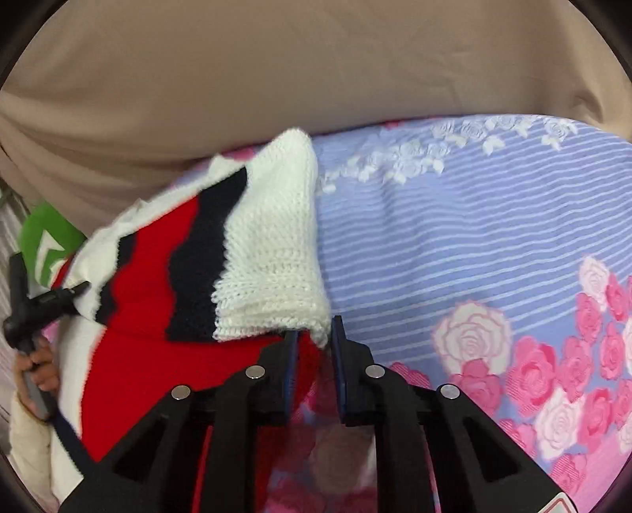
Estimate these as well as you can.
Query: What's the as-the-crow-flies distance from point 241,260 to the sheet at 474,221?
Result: Roughly 14.2 cm.
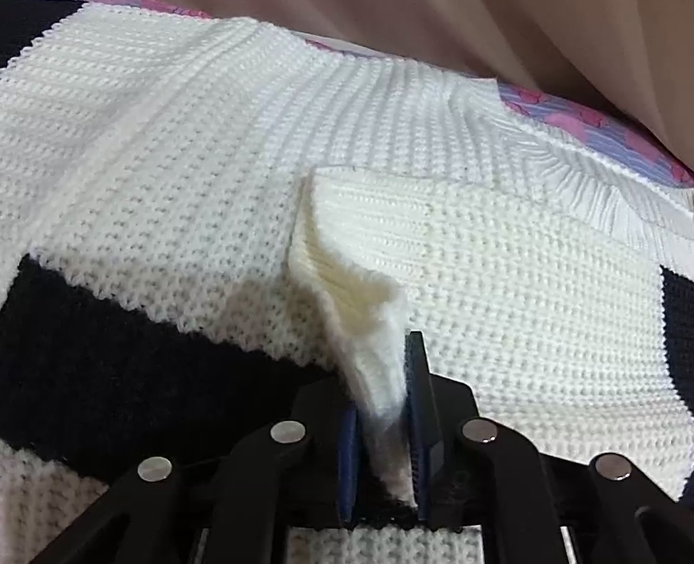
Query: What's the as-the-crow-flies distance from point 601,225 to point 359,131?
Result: Roughly 10.6 cm.
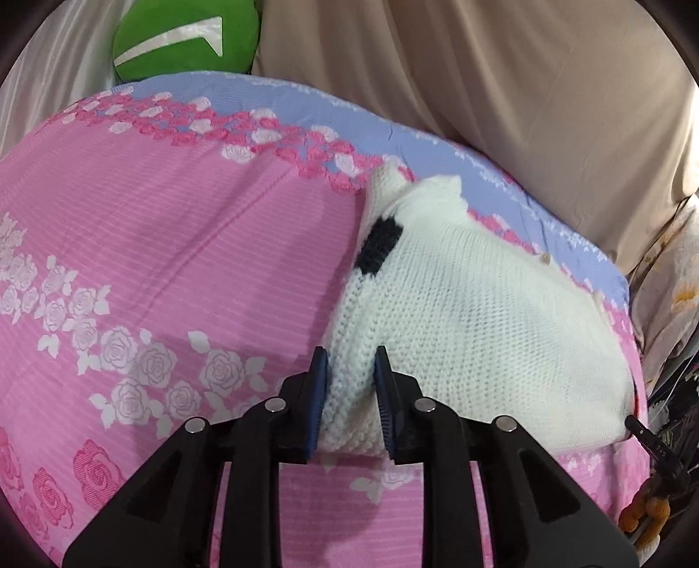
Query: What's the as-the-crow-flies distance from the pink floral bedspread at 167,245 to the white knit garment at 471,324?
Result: Roughly 20.7 cm.
